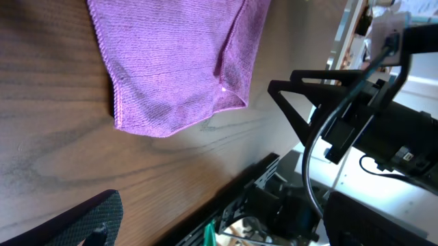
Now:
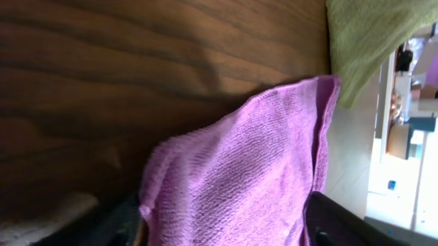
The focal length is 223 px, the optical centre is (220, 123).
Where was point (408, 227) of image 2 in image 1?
[331, 185]
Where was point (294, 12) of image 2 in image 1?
out of view
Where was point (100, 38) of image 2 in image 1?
out of view
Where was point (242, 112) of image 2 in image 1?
out of view
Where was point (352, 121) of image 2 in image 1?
[308, 35]
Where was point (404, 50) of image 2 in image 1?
[367, 15]
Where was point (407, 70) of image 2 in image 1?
[364, 33]
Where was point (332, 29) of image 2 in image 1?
out of view
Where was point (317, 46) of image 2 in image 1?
out of view
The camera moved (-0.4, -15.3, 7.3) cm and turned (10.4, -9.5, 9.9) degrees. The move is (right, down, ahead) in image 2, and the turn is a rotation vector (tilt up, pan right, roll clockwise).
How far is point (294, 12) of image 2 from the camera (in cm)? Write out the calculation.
In image 1: out of view, so can't triangulate
Depth ≈ 20.4 cm
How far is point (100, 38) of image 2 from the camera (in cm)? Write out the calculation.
In image 1: out of view, so can't triangulate
Depth ≈ 8.3 cm
